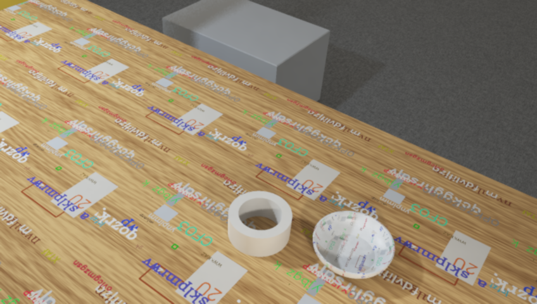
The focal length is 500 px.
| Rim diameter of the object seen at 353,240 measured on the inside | 13.3 centimeters |
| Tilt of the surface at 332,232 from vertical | 56° |
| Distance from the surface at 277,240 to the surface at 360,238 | 15.9 centimeters |
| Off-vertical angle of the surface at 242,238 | 0° |
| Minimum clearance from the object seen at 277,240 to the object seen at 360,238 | 4.0 centimeters |
